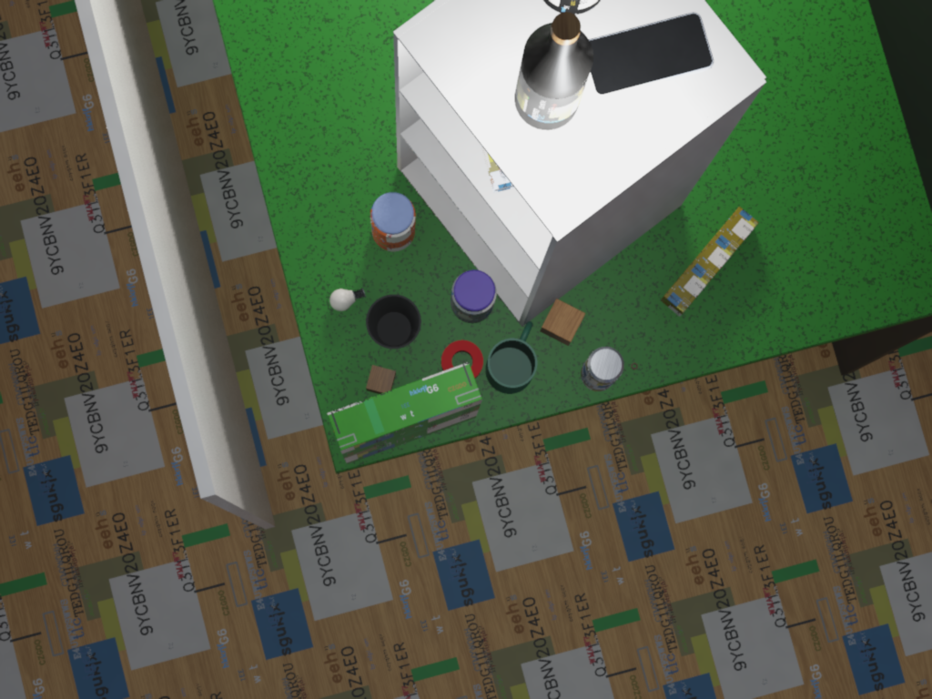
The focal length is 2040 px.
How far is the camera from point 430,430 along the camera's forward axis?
300.8cm

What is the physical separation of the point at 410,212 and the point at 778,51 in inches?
25.77

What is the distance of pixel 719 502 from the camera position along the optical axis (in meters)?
3.947

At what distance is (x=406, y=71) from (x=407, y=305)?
1.826 feet

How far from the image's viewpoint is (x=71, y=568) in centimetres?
389.8

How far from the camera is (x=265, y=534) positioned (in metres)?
3.916

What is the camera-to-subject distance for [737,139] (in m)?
3.137

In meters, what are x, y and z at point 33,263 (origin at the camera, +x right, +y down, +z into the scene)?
(-0.843, -0.168, 3.968)

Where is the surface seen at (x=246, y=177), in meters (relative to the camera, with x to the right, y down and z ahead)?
(-0.432, -0.337, 4.000)

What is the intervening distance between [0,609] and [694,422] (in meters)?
1.382

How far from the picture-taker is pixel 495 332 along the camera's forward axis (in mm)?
3090

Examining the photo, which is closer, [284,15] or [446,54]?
[446,54]

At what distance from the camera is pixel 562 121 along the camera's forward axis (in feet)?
7.664

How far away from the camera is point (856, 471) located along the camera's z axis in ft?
12.997

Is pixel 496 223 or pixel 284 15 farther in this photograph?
pixel 284 15

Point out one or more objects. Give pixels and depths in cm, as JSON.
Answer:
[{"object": "block", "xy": [380, 379], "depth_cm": 304.0}, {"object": "box", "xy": [709, 261], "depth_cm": 306.6}]

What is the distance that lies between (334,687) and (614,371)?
120.9 centimetres

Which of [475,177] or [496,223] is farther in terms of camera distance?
[496,223]
